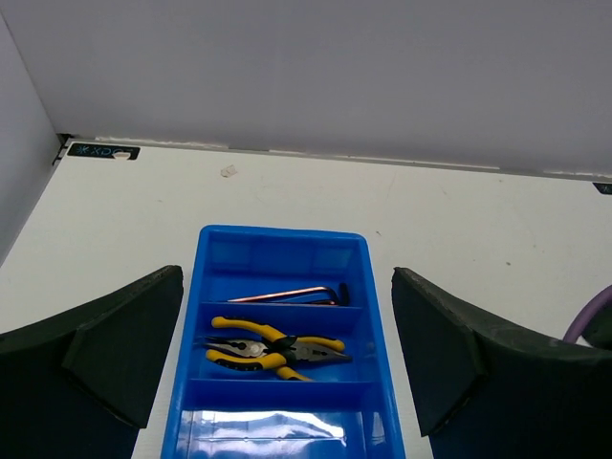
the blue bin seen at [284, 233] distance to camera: 17.6 inches.
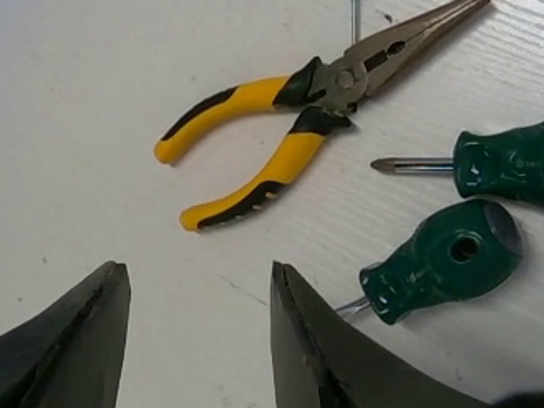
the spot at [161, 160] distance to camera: 12.6 inches.
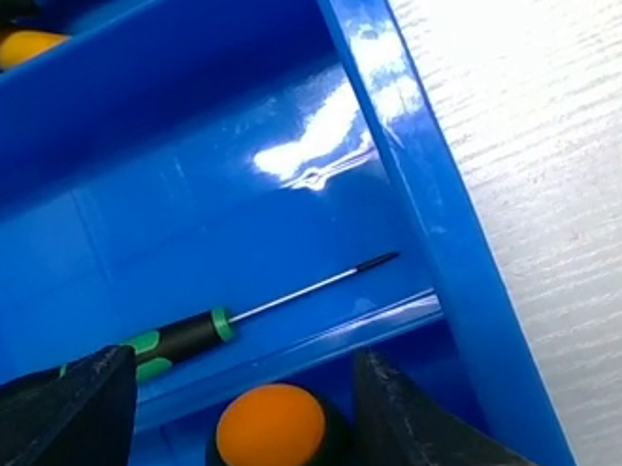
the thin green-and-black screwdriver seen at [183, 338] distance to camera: 7.9 inches.
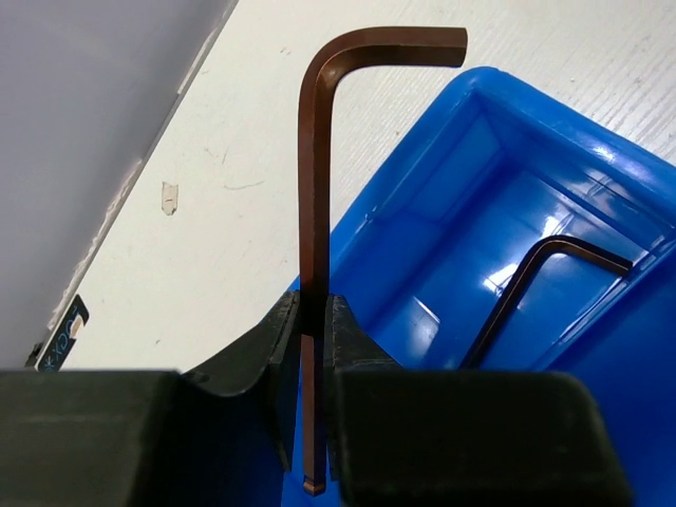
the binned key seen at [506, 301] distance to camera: 8.0 inches.
